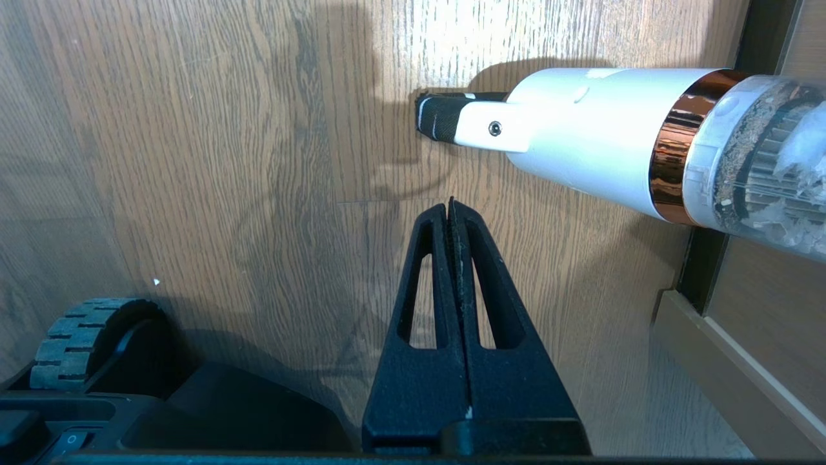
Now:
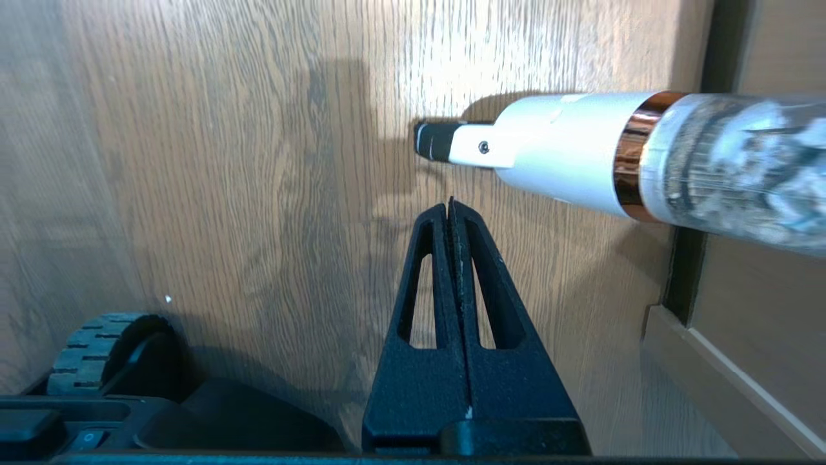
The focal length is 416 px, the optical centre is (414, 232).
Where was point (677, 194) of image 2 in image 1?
[729, 200]
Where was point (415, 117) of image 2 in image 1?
[417, 88]
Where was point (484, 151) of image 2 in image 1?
[495, 133]
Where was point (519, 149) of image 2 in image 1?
[535, 132]
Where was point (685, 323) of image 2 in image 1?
[701, 311]
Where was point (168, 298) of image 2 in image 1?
[156, 281]
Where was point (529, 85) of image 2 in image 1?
[544, 51]
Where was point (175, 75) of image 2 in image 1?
[146, 39]
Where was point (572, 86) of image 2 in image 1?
[592, 53]
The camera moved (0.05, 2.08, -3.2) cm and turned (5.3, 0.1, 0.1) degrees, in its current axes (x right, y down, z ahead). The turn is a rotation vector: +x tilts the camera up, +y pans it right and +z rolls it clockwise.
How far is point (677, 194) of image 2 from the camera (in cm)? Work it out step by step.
Same point in image 1: (729, 200)
Lens distortion: small
Without the rotation = (729, 200) rotated by (-5.3, -0.1, -0.1) degrees = (727, 238)
Shift in x = 727 - 677 = 50 px
Pixels from centre = 727 - 414 = 313 px
Depth = (focal length · move right - pixels from centre · move ahead) / shift = (416 · 0.05 - 313 · (-3.2)) / 50 = (20.8 - (-1001.6)) / 50 = 1022.4 / 50 = 20.4 cm
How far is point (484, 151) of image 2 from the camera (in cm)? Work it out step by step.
Same point in image 1: (495, 133)
Lens distortion: small
Without the rotation = (495, 133) rotated by (-5.3, -0.1, -0.1) degrees = (493, 173)
Shift in y = 173 - 151 = 22 px
Pixels from centre = 173 - 232 = -59 px
Depth = (focal length · move down - pixels from centre · move ahead) / shift = (416 · 2.08 - (-59) · (-3.2)) / 22 = (865.28 - 188.8) / 22 = 676.48 / 22 = 30.7 cm
